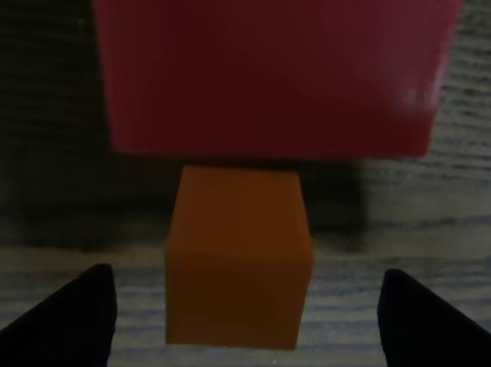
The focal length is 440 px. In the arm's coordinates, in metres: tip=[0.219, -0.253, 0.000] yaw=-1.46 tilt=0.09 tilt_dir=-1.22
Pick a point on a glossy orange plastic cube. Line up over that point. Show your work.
Glossy orange plastic cube: at (240, 252)
Where the gripper would land: (241, 255)
Error right in the picture: about 0.000 m
Error up in the picture: about 0.024 m
Picture right, in the arm's axes = (cos(yaw), sin(yaw)) = (cos(-1.46), sin(-1.46)) = (0.111, -0.994)
Picture up, in the arm's axes = (-sin(yaw), cos(yaw)) = (0.994, 0.111)
Move = error right * picture right + error up * picture up = 0.000 * (0.111, -0.994) + 0.024 * (0.994, 0.111) = (0.024, 0.003) m
Goal = tip + move = (0.219, -0.253) + (0.024, 0.003) = (0.243, -0.250) m
Length of the move = sqrt(0.024^2 + 0.003^2) = 0.024 m
Lined up before the move (within 0.02 m)? 0.024 >= 0.02, so no
